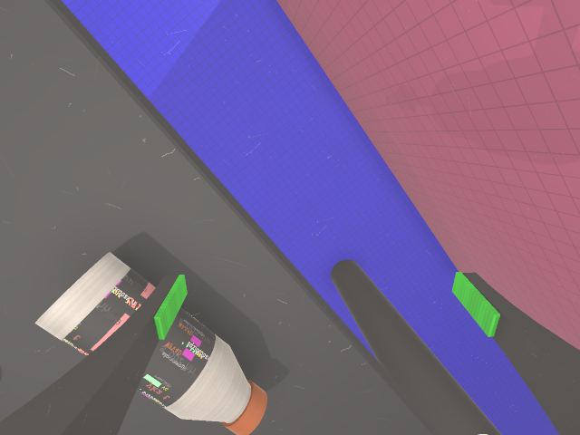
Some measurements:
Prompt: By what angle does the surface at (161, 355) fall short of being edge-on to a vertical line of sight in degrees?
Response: 61

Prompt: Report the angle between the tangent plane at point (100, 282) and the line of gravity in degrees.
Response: 35

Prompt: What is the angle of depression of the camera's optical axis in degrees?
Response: 73

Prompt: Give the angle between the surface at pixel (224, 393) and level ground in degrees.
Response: 41

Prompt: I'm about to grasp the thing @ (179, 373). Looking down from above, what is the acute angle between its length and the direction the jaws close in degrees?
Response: 48

